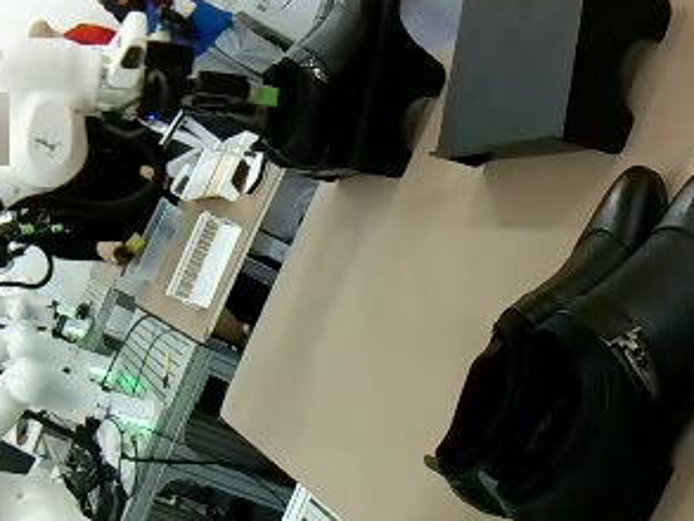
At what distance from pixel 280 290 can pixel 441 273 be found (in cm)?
44.2

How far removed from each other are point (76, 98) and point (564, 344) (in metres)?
0.685

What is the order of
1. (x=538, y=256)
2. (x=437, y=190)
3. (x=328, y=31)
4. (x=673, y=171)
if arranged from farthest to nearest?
1. (x=328, y=31)
2. (x=437, y=190)
3. (x=538, y=256)
4. (x=673, y=171)

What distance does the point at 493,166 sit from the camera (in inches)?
33.93

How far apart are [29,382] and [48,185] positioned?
135.6cm

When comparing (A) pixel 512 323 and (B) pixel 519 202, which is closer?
(A) pixel 512 323

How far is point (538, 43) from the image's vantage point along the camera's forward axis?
0.716m

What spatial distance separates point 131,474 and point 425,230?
148.8cm

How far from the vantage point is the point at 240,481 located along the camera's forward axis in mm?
2196

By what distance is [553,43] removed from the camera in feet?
2.289

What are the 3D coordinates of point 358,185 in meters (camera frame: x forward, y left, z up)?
(1.171, -0.015, 0.102)

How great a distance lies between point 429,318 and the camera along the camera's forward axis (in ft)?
2.755

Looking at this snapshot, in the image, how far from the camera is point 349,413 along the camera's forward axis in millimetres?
899

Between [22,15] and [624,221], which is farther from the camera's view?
[22,15]

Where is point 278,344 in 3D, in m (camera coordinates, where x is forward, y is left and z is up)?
(1.174, 0.095, -0.114)

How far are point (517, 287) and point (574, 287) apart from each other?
0.177 m

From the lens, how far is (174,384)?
2202 millimetres

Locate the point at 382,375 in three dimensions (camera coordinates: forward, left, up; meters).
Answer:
(0.875, -0.036, -0.117)

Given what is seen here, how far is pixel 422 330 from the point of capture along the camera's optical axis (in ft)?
2.765

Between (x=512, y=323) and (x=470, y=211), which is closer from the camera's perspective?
(x=512, y=323)

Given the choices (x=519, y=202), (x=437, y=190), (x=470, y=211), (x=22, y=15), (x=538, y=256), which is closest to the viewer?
(x=538, y=256)

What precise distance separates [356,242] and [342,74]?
0.211 m

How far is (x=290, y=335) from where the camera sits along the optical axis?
1.156 m
